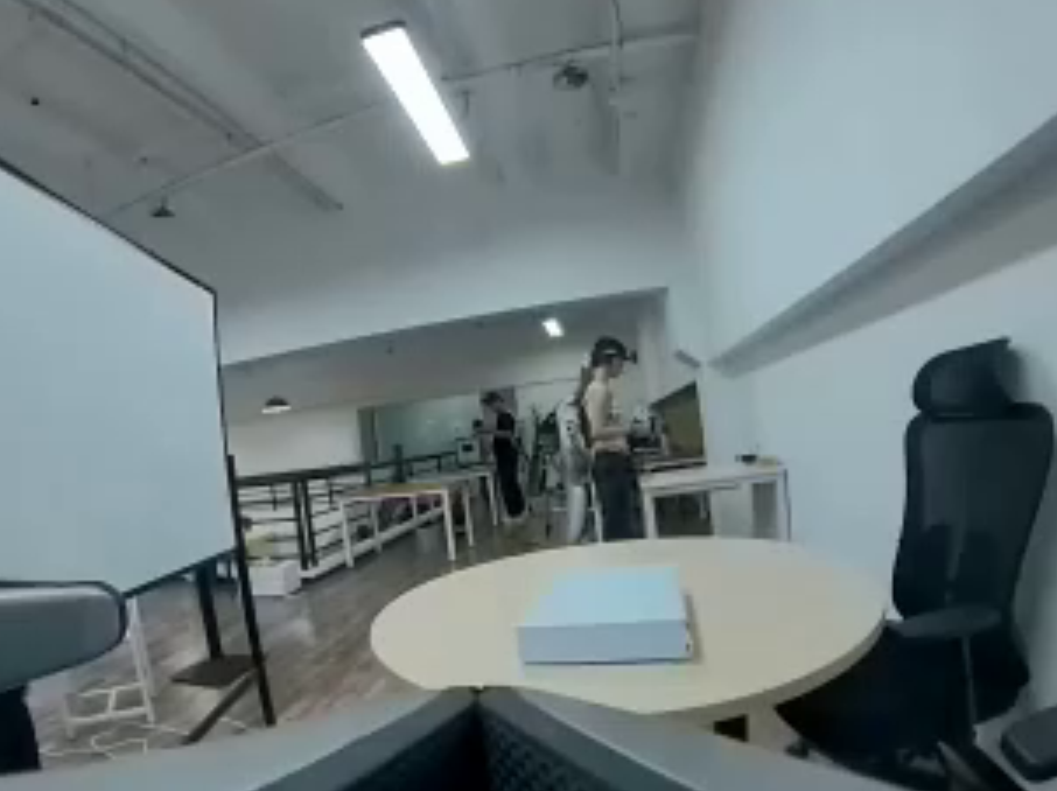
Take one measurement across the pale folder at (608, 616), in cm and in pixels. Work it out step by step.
Real size ≈ 23.3 cm
Edge pixels: (526, 616), (687, 616)
Size in the image = 687 - 526 = 161 px
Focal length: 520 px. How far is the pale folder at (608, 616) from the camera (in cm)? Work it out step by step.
Distance = focal length · real size / size in the image = 520 · 23.3 / 161 = 75.3 cm
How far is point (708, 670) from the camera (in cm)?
61.6
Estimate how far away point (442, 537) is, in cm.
580.7
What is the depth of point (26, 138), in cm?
283.9
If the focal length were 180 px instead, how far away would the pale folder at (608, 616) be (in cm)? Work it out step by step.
Distance = focal length · real size / size in the image = 180 · 23.3 / 161 = 26.0 cm
